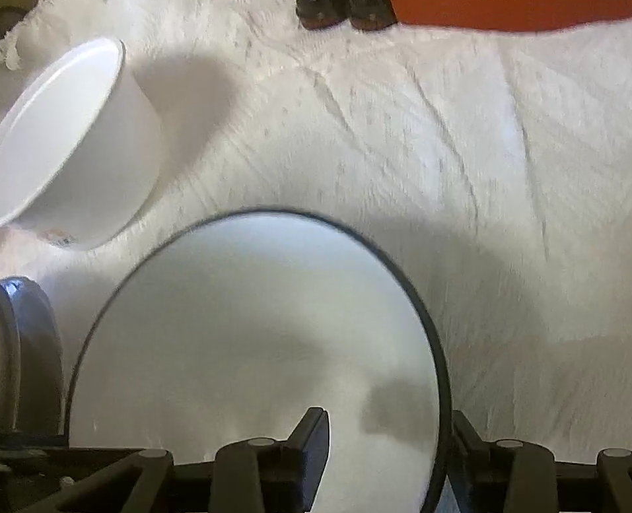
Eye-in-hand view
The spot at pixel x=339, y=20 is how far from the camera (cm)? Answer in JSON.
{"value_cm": 33}
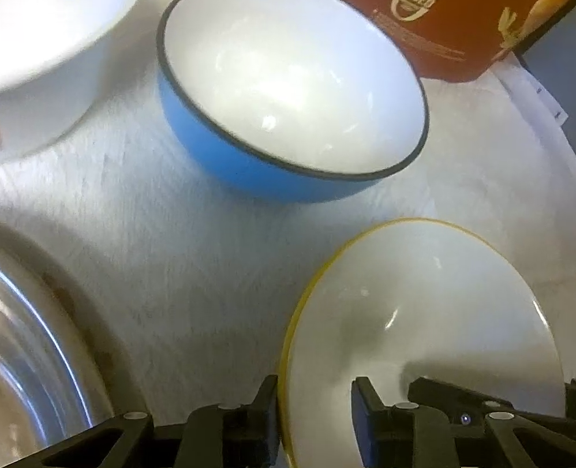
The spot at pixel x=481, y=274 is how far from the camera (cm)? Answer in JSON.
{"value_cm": 19}
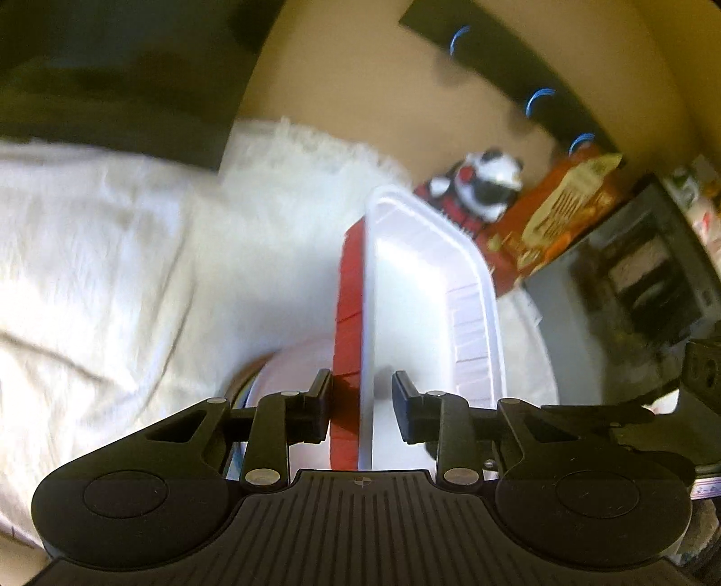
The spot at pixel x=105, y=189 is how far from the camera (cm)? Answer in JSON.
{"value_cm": 28}
